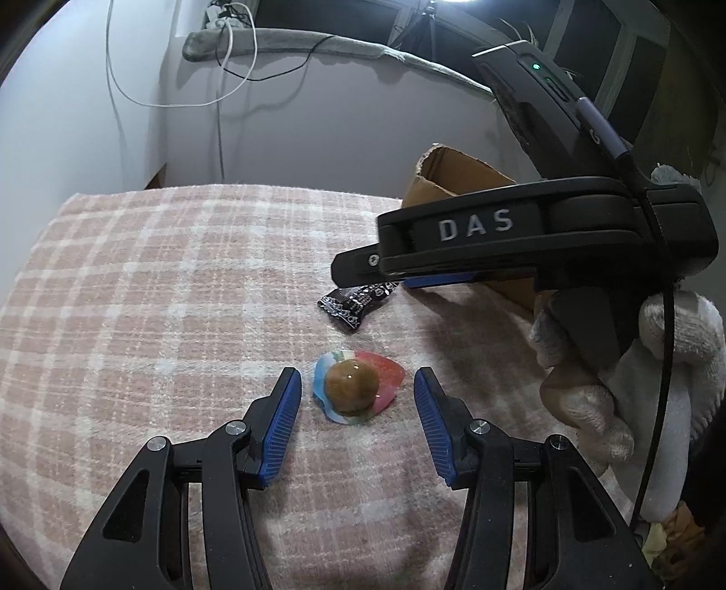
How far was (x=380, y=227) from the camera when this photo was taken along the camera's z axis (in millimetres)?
82

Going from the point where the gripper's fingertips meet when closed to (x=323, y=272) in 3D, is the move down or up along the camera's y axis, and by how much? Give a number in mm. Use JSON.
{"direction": "up", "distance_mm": 56}

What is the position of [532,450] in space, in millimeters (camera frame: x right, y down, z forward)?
(56, 48, 67)

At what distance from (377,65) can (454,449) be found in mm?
667

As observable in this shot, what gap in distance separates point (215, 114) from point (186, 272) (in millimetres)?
527

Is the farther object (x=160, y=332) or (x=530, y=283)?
(x=530, y=283)

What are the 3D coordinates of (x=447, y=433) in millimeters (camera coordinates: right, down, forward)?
(28, 41, 77)

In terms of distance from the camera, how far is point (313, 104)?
0.493 meters

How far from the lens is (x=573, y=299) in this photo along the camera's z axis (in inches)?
2.82

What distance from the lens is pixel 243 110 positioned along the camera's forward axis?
46.6 centimetres

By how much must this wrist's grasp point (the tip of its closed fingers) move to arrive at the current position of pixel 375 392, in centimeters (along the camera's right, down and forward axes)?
(0.9, 1.1, 0.4)

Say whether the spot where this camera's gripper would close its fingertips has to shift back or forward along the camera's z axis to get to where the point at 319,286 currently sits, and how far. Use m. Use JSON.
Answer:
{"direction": "forward", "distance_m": 0.052}

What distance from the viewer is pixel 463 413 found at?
8.7 centimetres

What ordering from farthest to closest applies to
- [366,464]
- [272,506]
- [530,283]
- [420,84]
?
[420,84] > [530,283] > [366,464] > [272,506]

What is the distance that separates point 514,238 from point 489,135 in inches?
30.61

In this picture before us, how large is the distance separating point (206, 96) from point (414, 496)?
0.707 m

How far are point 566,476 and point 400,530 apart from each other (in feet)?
0.270

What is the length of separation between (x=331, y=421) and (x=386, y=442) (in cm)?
2.9

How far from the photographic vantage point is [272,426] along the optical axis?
0.266 feet

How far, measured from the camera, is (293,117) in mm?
508

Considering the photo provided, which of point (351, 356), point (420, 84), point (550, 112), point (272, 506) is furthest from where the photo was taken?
point (420, 84)

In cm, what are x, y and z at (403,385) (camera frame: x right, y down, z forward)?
(2.5, 4.7, 15.1)

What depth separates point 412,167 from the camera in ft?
2.176

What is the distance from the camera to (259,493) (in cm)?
9.4

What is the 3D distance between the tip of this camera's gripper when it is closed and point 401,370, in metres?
0.031

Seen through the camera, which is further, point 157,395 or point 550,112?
point 157,395

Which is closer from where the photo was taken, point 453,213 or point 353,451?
point 453,213
